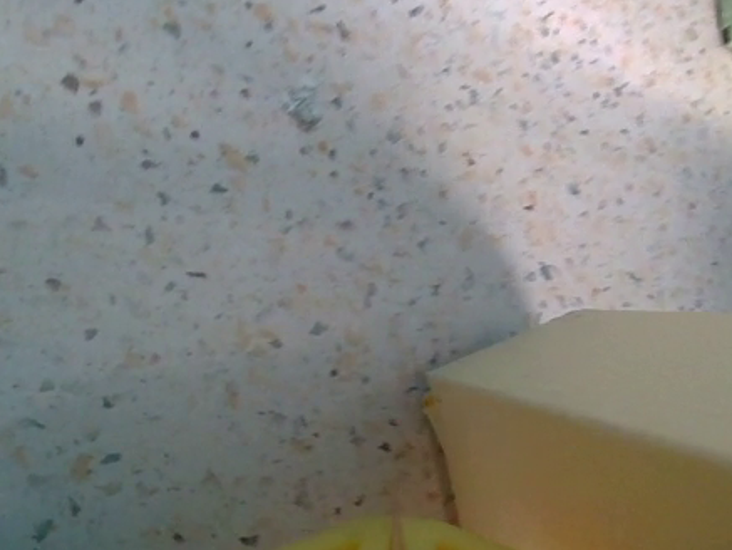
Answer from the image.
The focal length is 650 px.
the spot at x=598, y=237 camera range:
0.175 meters
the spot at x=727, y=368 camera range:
0.082 meters
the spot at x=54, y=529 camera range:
0.089 meters
